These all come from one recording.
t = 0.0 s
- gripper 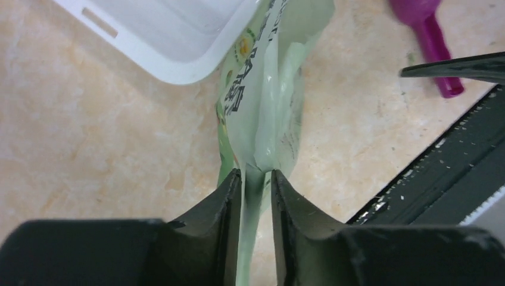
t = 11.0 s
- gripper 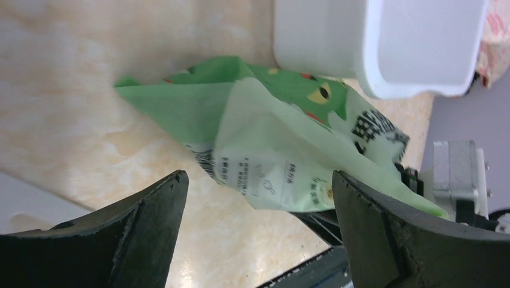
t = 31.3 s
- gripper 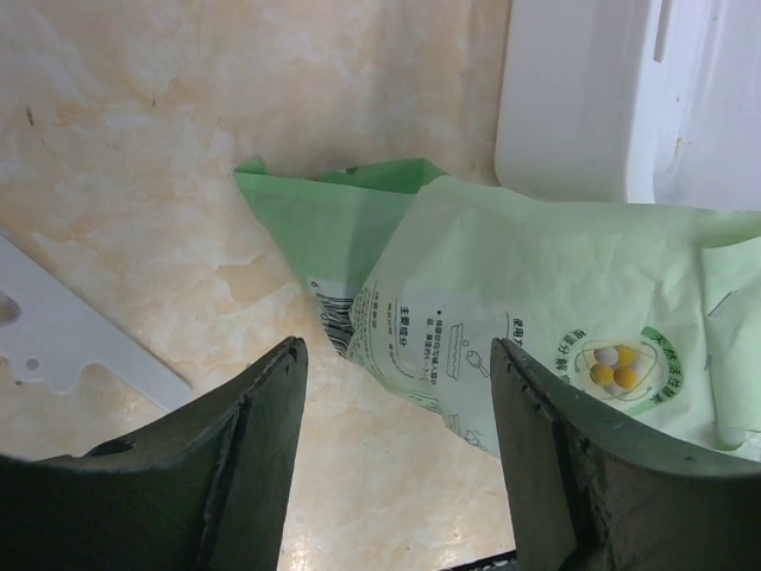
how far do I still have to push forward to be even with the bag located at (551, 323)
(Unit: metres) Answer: Still 0.033 m.
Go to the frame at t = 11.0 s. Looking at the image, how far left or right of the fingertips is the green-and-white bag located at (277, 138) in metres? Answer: Probably 0.012 m right.
